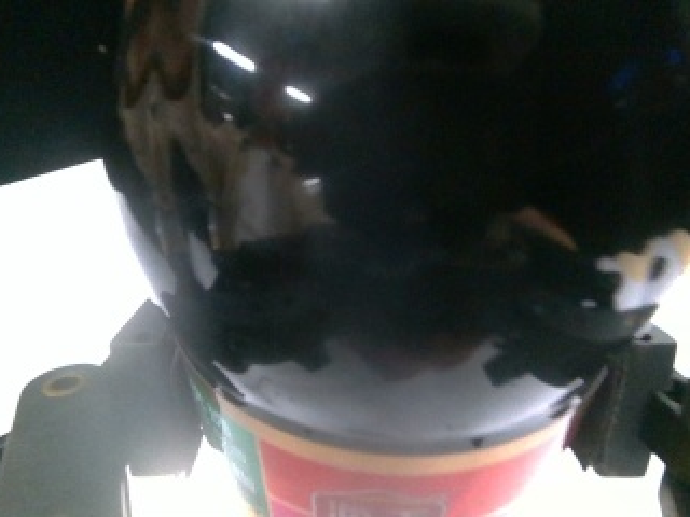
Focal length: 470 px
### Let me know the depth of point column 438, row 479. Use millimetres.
66

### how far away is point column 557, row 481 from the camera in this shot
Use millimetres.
179

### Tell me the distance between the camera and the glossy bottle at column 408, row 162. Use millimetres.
42

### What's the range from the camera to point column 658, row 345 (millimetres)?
77

